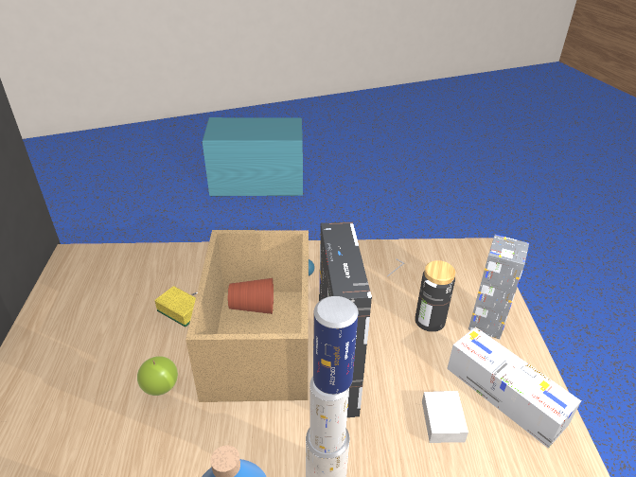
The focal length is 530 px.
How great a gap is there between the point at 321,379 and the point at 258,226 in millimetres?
1968

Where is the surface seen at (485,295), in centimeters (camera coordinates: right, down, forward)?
(34.0, 11.6, 105.9)

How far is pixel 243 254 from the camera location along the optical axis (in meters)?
1.145

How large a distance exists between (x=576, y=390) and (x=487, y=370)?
113.7 cm

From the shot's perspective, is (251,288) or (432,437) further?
(251,288)

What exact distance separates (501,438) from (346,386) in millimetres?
404

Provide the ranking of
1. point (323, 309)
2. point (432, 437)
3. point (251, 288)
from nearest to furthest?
point (323, 309) < point (432, 437) < point (251, 288)

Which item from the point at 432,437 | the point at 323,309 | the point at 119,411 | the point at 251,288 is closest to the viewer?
the point at 323,309

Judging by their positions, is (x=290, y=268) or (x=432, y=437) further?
(x=290, y=268)

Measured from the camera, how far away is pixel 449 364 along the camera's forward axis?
3.401 ft

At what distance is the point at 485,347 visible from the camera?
99.6 centimetres

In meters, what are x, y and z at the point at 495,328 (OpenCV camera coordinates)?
(0.372, 0.190, 1.097)

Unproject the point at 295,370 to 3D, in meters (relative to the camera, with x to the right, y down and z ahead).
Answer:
(-0.039, 0.232, 0.936)

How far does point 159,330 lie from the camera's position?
1.124 m

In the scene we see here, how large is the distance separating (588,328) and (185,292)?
1.680 meters

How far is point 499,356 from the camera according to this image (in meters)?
0.980

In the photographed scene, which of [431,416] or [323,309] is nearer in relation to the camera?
[323,309]

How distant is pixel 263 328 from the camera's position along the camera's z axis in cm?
112.6

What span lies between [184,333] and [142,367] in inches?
6.01

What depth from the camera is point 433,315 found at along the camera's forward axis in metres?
1.088

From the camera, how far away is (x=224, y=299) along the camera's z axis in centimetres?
119.4

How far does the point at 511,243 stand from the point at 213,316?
60.8cm

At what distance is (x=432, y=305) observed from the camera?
1071mm
